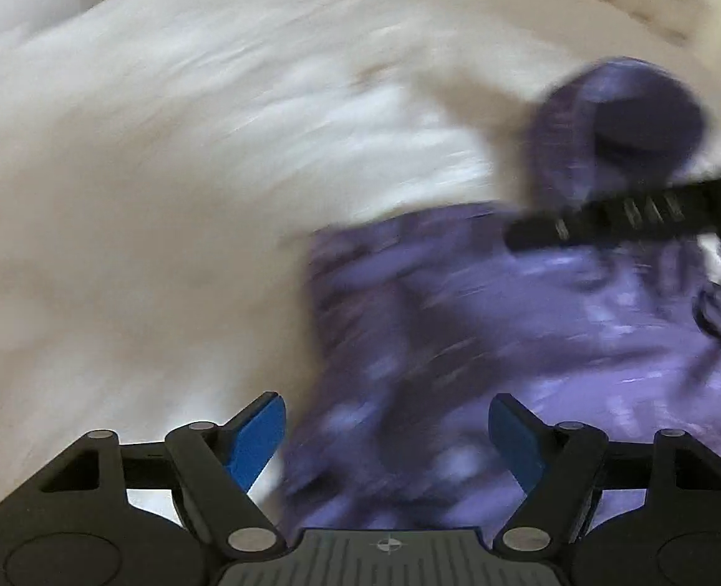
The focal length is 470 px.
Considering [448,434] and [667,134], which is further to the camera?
[667,134]

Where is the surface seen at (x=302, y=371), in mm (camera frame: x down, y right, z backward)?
(36, -26, -207)

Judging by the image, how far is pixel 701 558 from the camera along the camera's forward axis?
4.4 centimetres

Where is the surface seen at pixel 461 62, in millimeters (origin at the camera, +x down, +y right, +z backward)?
(-297, 126, -529)

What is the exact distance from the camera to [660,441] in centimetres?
8.0

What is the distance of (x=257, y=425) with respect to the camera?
113 millimetres

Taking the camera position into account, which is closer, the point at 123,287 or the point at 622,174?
the point at 123,287

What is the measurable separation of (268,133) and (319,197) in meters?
0.084

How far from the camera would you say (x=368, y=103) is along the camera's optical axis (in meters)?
0.391

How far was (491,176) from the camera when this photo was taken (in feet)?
1.158

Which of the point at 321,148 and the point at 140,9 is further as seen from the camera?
the point at 140,9

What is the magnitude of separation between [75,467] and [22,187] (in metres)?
0.271

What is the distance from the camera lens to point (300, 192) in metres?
0.289

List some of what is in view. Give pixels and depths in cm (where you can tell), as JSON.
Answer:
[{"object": "white bed", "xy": [144, 205], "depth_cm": 25.6}, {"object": "purple garment", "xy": [518, 342]}]

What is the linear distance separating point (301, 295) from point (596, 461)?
0.178 meters

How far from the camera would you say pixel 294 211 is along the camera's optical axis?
276mm

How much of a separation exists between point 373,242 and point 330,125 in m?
0.146

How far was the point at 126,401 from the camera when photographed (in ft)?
0.586
